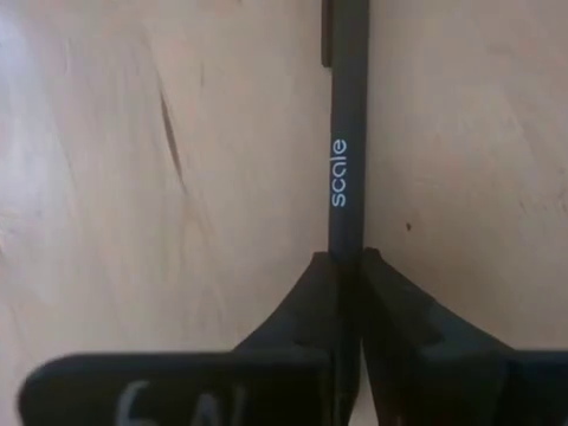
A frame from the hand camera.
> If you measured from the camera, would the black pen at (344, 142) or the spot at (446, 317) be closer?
spot at (446, 317)
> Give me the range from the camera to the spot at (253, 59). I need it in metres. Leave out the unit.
0.093
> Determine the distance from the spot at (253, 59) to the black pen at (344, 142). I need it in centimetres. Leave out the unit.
3.0
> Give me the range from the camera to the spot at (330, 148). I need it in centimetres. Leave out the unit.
8.9
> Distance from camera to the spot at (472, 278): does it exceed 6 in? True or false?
False
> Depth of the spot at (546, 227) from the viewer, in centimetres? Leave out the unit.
7.7
